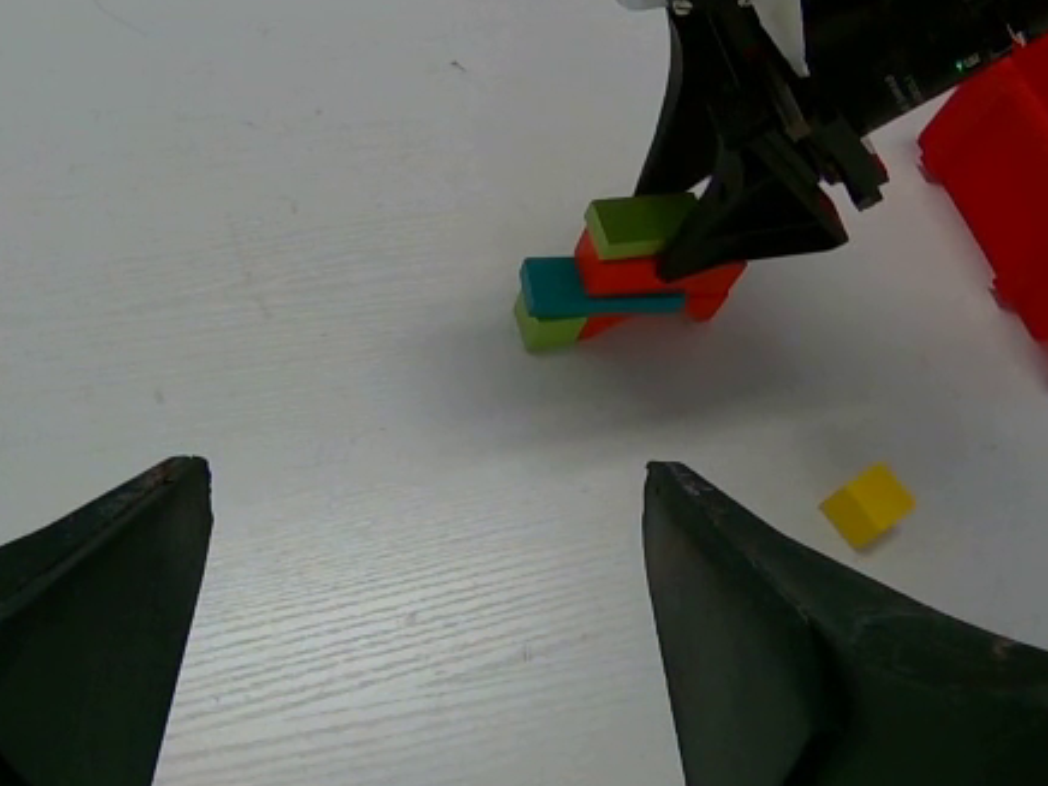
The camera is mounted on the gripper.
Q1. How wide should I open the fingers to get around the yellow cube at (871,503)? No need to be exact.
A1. 3 cm

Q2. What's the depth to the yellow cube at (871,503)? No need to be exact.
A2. 41 cm

